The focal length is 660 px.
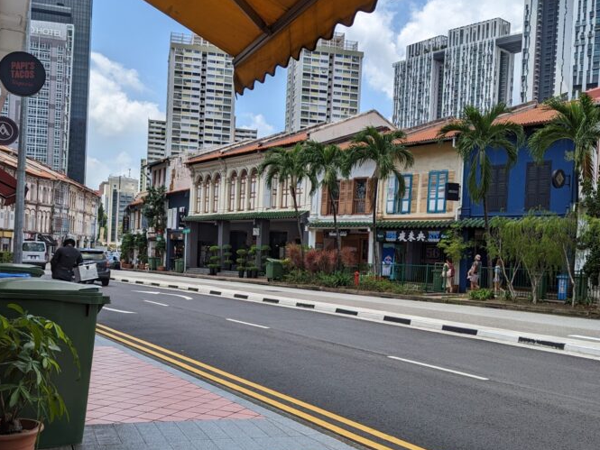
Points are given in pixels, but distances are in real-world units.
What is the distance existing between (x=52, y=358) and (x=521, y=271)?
24408 millimetres

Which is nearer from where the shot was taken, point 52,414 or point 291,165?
point 52,414

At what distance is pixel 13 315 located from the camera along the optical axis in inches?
182

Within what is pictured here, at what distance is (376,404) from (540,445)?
6.20 feet

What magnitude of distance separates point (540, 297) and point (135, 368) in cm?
1747

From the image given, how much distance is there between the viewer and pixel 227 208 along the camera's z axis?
46143mm

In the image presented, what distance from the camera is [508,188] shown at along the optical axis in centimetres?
2800

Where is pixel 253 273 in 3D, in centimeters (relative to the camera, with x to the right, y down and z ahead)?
(-277, 288, 3908)

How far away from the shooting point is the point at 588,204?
20.2 metres

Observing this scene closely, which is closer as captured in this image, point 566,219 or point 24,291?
point 24,291

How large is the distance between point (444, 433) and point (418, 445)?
530mm

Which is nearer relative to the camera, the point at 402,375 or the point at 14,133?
the point at 402,375

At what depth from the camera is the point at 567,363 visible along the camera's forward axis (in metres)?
10.8

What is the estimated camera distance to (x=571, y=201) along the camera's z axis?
2539cm

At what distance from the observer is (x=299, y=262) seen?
31.7m

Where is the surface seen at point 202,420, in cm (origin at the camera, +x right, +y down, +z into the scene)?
(-85, 172, 584)

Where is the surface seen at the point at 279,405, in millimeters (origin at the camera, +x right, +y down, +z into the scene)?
(-217, 1901, 6991)

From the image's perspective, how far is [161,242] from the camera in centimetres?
5596

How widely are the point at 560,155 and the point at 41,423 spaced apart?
82.5 feet

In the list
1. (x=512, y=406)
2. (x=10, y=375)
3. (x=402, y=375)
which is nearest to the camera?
(x=10, y=375)

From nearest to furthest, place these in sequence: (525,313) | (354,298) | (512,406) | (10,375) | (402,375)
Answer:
(10,375), (512,406), (402,375), (525,313), (354,298)

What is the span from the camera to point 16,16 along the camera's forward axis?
38.3ft

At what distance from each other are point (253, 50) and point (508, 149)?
67.9 ft
